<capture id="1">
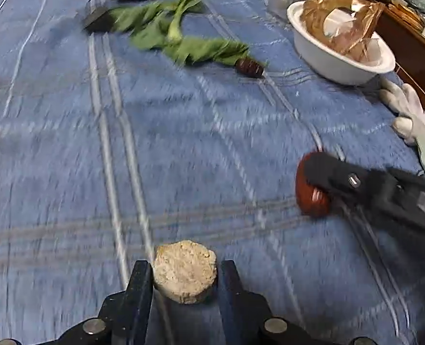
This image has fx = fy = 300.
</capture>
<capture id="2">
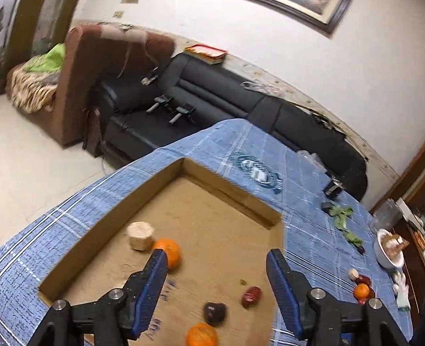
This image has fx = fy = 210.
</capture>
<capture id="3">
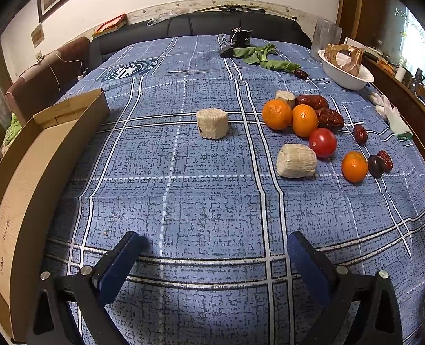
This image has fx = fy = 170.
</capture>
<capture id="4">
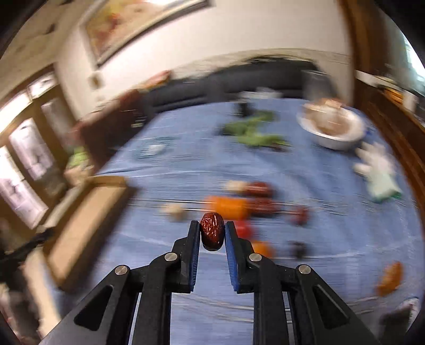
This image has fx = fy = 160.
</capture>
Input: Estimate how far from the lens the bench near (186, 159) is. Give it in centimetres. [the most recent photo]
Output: About 39.5 cm.
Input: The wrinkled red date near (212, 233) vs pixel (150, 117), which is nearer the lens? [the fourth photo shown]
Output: The wrinkled red date near (212, 233).
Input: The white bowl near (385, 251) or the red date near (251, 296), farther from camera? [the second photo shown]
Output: The white bowl.
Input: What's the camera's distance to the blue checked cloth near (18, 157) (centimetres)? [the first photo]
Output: About 15.4 cm.
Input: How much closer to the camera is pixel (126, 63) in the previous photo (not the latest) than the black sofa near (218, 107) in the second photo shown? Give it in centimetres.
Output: 109.2 cm.
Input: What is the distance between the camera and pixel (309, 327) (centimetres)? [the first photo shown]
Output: About 13.7 cm.
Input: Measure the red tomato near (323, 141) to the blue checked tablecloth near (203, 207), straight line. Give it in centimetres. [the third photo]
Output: About 12.4 cm.
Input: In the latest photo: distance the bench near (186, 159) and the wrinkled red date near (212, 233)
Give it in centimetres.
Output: About 30.6 cm.
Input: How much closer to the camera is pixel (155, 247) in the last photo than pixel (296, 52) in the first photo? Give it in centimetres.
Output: 10.4 cm.
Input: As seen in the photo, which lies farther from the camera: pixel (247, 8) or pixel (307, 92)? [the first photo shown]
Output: Pixel (247, 8).
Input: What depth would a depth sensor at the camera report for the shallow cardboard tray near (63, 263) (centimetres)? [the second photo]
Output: About 13.5 cm.
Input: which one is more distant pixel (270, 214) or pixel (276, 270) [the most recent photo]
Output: Pixel (270, 214).
